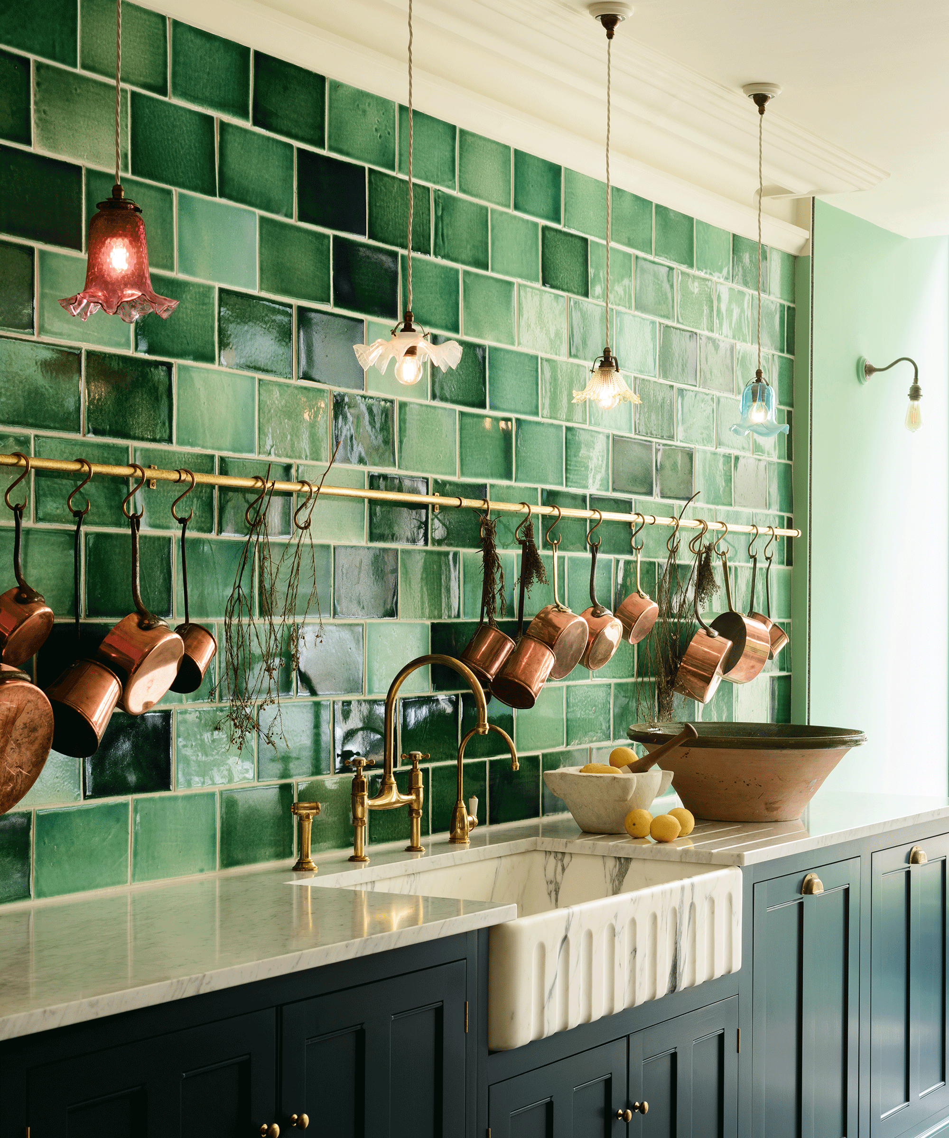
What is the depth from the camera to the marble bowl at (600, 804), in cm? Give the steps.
Edge pixels: (543, 774), (673, 778)
True size across the view ≈ 28.0 cm
Apparent size = √((673 - 543)² + (778 - 774)²) = 130 px
Focal length ≈ 1300 px
Depth = focal length × true size / apparent size = 1300 × 28.0 / 130 = 280.0 cm
